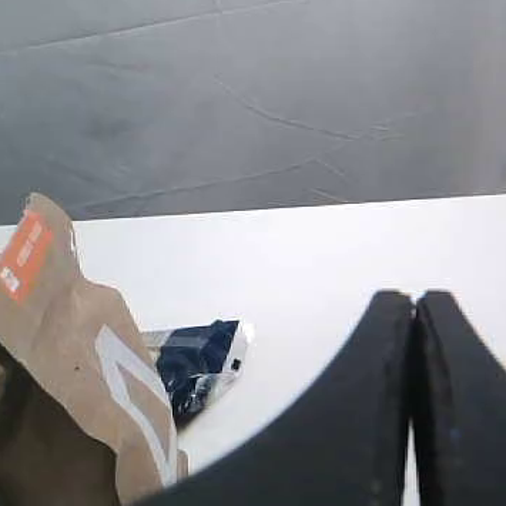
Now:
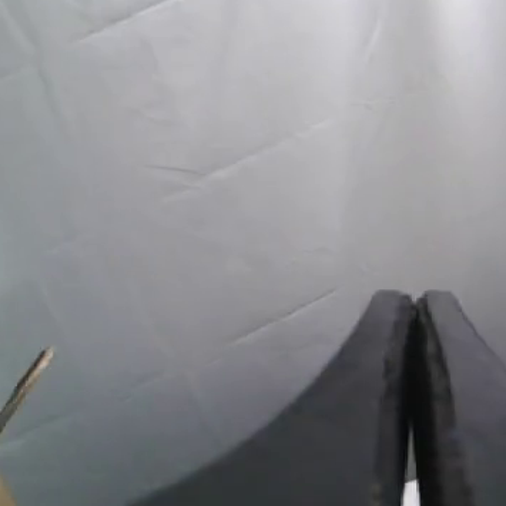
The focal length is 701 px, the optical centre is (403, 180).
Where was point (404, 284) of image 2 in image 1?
[260, 33]
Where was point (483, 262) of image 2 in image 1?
[349, 34]
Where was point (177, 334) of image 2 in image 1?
out of view
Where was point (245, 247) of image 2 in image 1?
out of view
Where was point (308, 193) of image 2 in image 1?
out of view
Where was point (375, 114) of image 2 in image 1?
out of view
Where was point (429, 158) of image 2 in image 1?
out of view
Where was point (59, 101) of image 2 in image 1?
out of view
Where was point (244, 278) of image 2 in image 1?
out of view
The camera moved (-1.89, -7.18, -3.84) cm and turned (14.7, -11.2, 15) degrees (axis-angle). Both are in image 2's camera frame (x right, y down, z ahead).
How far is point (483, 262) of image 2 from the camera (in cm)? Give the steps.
Match in image 1: (349, 34)
Lens distortion: small
Without the rotation = (349, 34) rotated by (-14.7, 11.2, -15) degrees = (473, 215)
Disparity in y = 215 - 262 = -47 px
Pixels from centre = 215 - 180 = 35 px
Depth = (focal length * move down - pixels from centre * move ahead) / disparity = (701 * (-7.18) - 35 * (-3.84)) / (-47) = (-5033.18 - (-134.4)) / (-47) = -4898.78 / (-47) = 104.2 cm
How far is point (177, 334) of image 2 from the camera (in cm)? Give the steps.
Match in image 1: out of view, so can't triangulate
Estimated depth: about 110.8 cm
